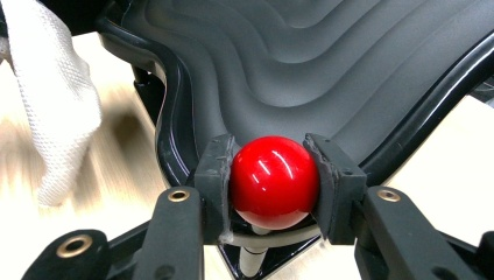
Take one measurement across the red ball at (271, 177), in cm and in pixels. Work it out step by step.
Physical size ≈ 2.8 cm
Edge pixels: (262, 138), (284, 228)
Size in the image = sqrt((284 - 262)^2 + (228 - 138)^2) = 93 px
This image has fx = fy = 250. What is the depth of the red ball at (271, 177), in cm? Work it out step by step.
Depth = focal length * physical size / size in the image = 250 * 2.8 / 93 = 7.5 cm
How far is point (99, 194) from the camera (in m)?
0.23
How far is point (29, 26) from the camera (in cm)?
15.9
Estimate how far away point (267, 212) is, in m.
0.07
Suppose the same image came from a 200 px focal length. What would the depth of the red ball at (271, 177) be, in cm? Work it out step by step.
Depth = focal length * physical size / size in the image = 200 * 2.8 / 93 = 6.0 cm
